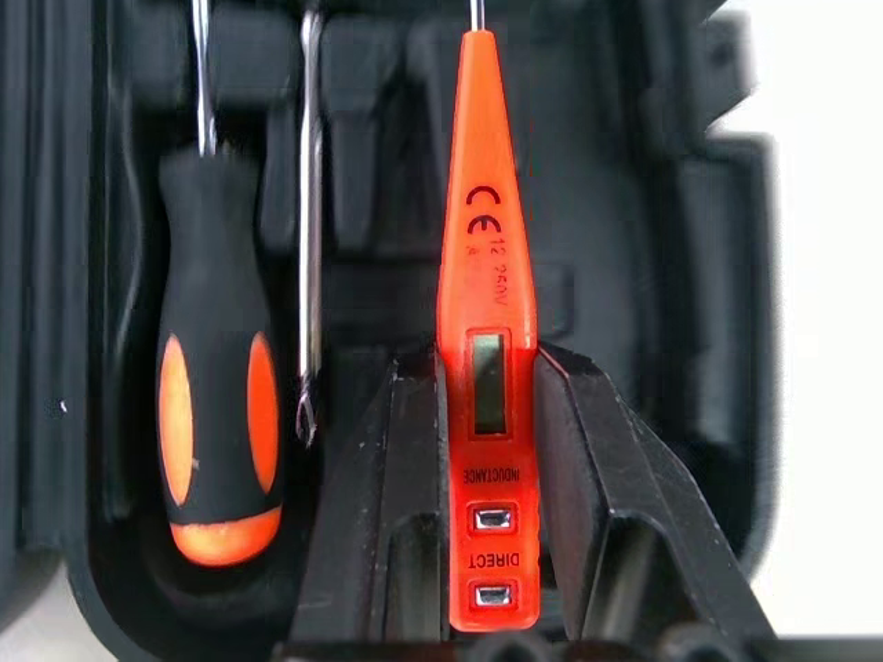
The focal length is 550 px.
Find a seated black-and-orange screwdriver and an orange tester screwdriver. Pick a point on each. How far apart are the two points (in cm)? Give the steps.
Seated black-and-orange screwdriver: pixel (215, 399), depth: about 10.4 cm
Orange tester screwdriver: pixel (476, 333), depth: about 9.1 cm
Gap in the image plane: about 5.1 cm
Depth gap = 10.4 - 9.1 = 1.3 cm
Total distance = sqrt(gap in the image plane^2 + depth gap^2) = sqrt(5.1^2 + 1.3^2) = 5.3 cm
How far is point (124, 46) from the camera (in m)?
0.110
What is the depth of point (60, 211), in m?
0.101
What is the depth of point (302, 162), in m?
0.115
